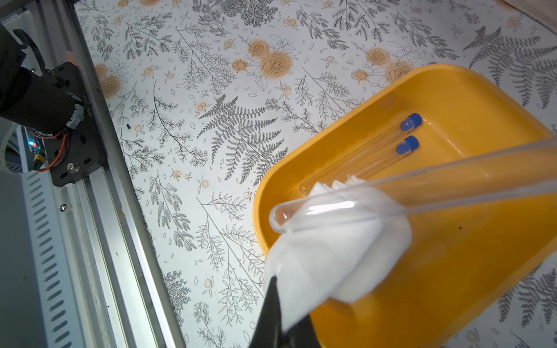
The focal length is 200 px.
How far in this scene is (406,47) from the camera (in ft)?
0.889

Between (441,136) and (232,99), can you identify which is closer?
(441,136)

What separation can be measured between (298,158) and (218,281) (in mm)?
154

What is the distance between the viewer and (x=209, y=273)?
0.717ft

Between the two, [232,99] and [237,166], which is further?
[232,99]

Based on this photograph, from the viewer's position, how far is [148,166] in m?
0.263

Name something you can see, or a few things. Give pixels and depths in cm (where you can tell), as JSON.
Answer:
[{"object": "tray", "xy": [451, 271], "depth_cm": 17.5}, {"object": "white cloth", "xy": [331, 247]}]

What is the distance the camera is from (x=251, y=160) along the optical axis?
0.819 feet

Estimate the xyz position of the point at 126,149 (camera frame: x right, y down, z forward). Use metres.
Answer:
(-0.218, -0.034, 0.273)

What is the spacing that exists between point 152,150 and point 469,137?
15.13 inches

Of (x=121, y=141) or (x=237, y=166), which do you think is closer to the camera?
(x=237, y=166)

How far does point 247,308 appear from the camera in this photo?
0.205 metres

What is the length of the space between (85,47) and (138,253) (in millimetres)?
358

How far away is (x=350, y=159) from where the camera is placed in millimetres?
230

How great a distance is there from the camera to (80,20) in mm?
354

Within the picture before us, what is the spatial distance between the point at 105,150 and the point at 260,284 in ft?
0.912

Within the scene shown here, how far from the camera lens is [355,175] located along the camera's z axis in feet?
0.742

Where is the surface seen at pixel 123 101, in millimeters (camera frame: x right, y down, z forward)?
(-240, -105, 296)
